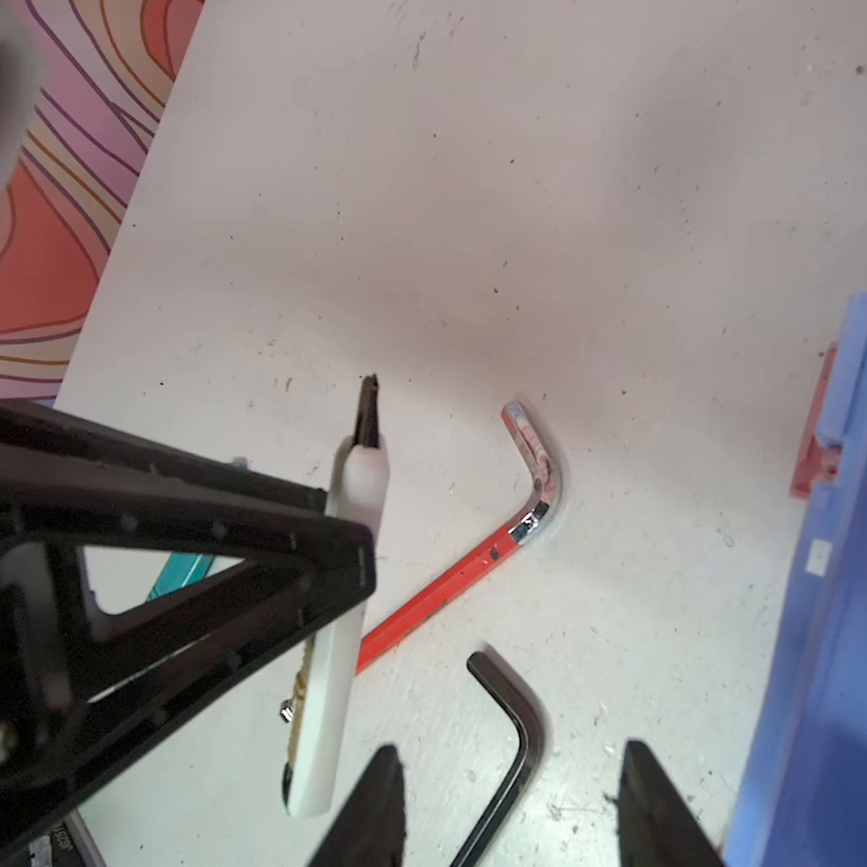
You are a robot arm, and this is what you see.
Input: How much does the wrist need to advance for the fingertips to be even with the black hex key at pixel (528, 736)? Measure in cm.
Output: 9.0
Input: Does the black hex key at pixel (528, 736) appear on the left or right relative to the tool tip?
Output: right
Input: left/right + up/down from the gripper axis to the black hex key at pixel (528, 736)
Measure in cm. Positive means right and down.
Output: (1.2, 10.7)
